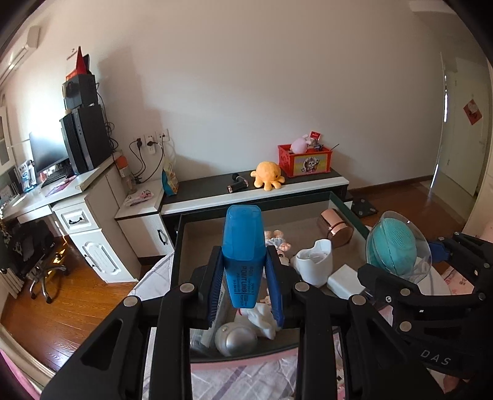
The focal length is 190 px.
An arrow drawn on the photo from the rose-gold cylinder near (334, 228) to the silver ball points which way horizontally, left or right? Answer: left
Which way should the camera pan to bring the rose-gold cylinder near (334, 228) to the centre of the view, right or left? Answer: right
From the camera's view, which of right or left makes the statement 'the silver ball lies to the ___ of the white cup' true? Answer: left
